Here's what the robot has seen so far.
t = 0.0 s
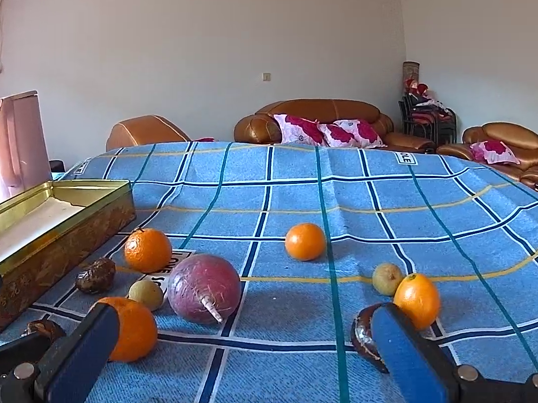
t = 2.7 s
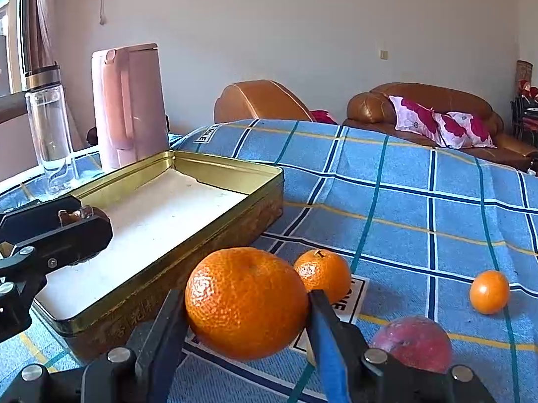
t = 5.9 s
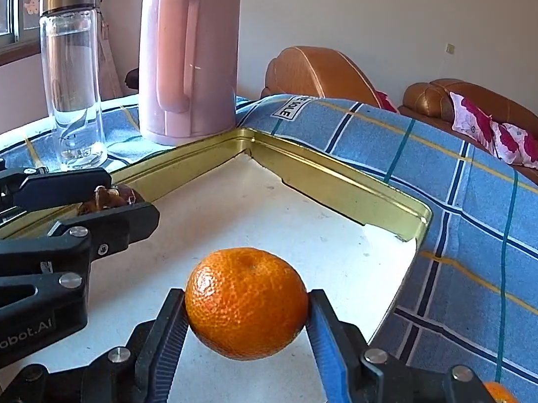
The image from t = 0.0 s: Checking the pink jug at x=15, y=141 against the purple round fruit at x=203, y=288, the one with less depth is the purple round fruit.
